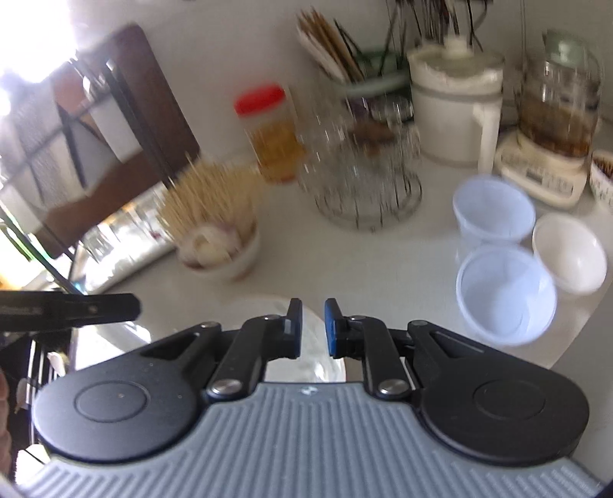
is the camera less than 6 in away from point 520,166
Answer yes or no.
no

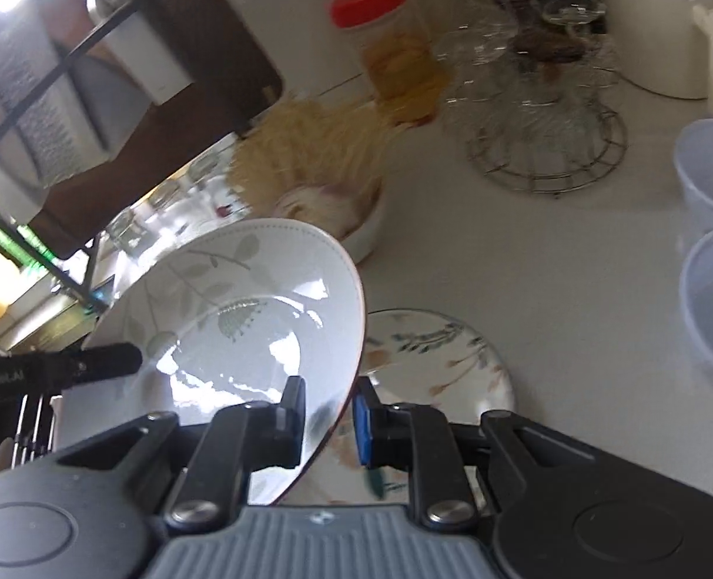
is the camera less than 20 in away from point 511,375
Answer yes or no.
yes

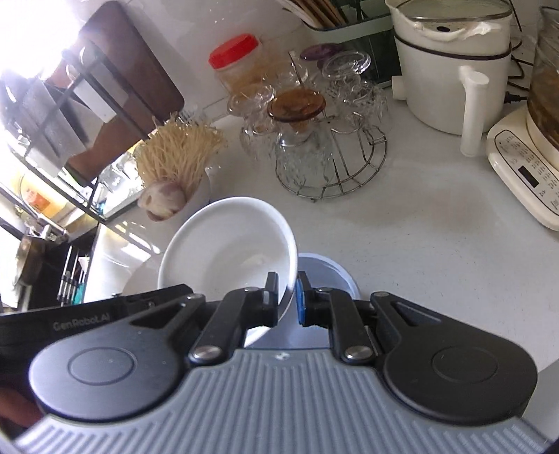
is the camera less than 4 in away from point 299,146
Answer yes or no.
no

